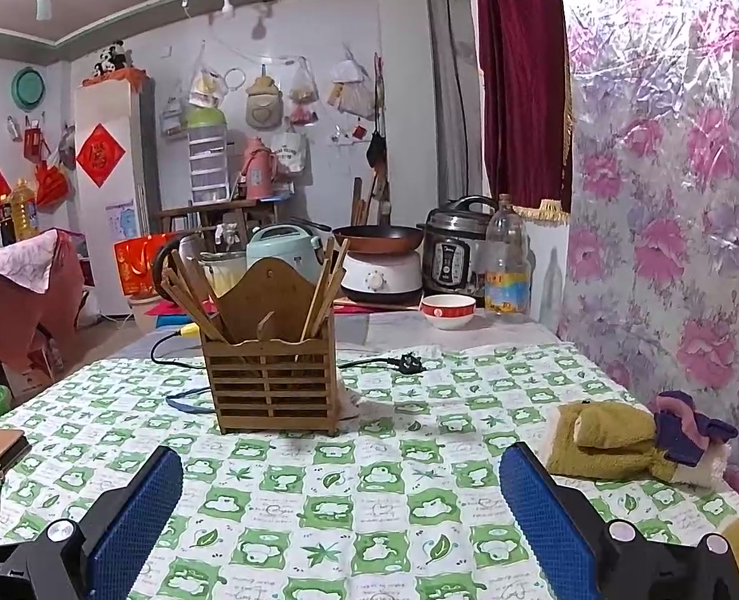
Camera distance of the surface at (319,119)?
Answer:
Around 2.35m.
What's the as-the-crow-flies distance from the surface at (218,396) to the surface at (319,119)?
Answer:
2.33m
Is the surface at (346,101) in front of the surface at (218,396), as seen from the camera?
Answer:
no
